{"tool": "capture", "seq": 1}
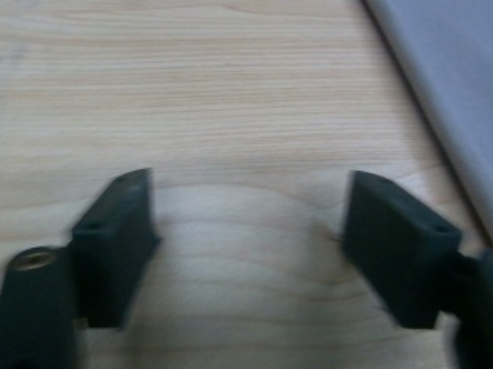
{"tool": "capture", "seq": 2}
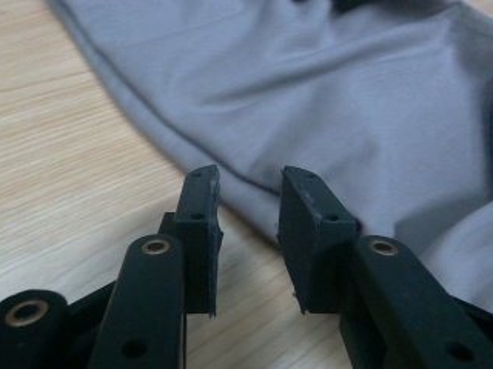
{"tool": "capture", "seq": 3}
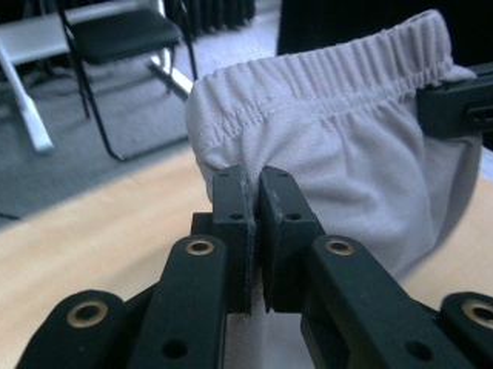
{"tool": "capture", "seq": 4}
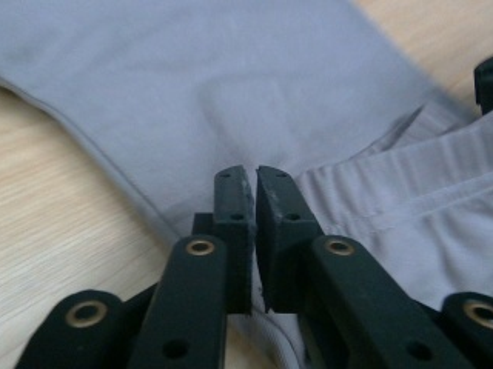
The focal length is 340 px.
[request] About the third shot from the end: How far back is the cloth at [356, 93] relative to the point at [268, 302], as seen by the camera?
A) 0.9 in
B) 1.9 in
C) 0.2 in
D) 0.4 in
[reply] B
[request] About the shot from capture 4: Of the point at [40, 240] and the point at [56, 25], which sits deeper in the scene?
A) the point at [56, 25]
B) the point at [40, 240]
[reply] A
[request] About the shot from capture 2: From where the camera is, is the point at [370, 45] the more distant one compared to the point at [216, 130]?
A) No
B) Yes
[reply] B
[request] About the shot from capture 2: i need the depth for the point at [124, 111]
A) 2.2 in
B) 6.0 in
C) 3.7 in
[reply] B
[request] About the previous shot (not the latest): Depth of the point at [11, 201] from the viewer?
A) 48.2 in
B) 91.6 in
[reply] A
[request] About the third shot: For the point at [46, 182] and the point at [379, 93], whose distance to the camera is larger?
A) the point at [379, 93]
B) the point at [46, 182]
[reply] B
